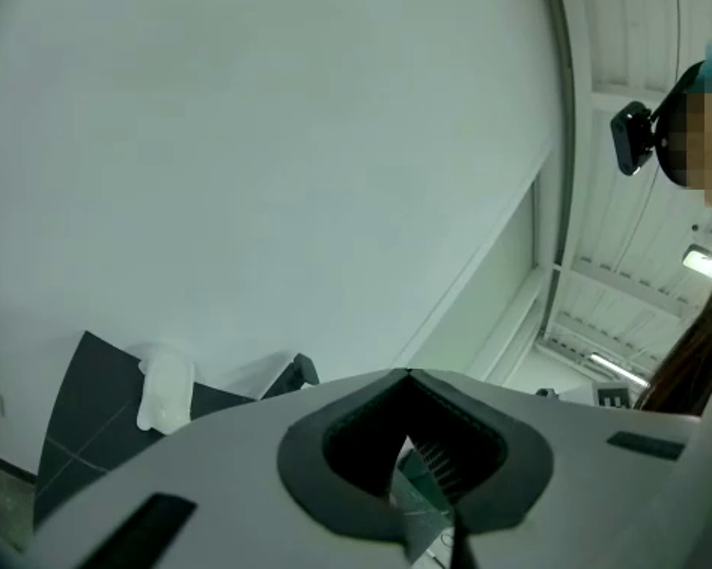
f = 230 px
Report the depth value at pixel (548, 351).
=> 318 cm
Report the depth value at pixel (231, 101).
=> 26 cm
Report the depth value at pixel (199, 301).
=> 37 cm
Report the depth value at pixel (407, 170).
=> 48 cm
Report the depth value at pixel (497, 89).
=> 49 cm
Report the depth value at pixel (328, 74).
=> 30 cm
